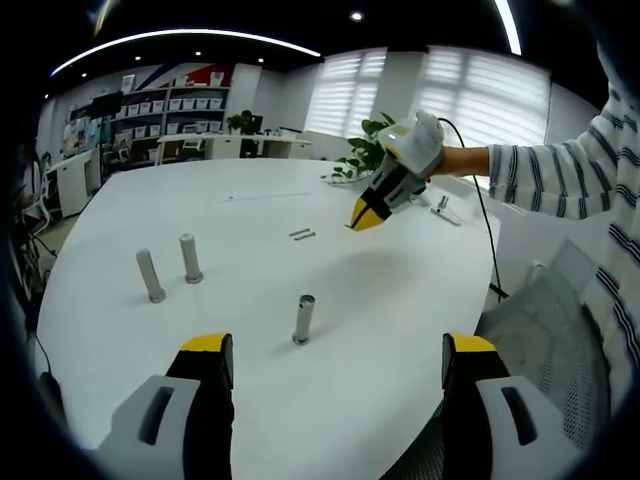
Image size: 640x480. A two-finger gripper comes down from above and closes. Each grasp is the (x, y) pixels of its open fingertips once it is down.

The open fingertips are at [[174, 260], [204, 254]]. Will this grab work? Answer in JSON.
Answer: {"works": true}

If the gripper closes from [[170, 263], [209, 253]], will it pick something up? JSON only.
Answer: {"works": true}

